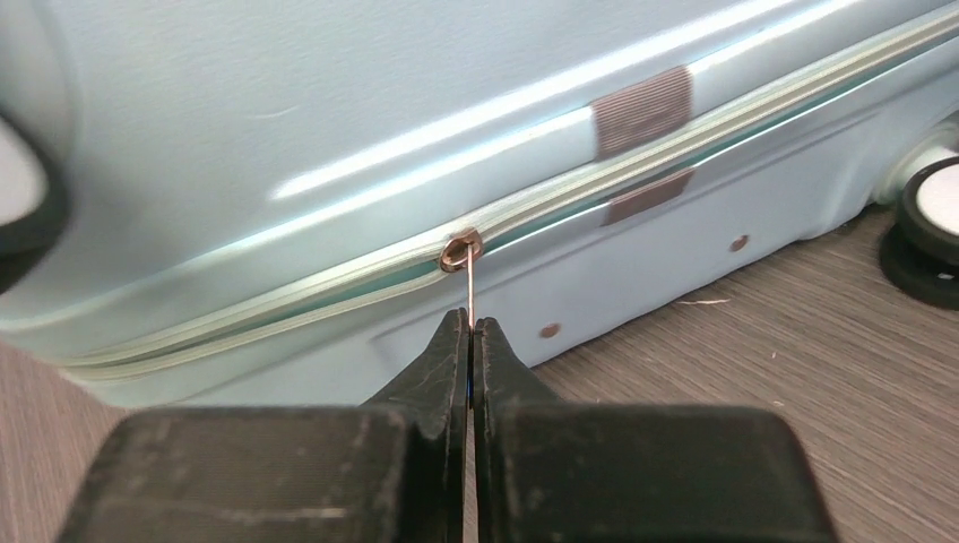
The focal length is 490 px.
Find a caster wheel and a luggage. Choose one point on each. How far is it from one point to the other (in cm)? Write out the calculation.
Caster wheel: pixel (927, 209), depth ≈ 20.9 cm
Luggage: pixel (284, 140), depth ≈ 11.6 cm
Offset across the image ≈ 23.9 cm
Depth offset = 20.9 - 11.6 = 9.3 cm
Straight-line distance = √(offset across the image² + depth offset²) = √(23.9² + 9.3²) = 25.6 cm
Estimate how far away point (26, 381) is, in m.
0.34
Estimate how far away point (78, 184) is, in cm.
10.2
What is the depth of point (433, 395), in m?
0.09
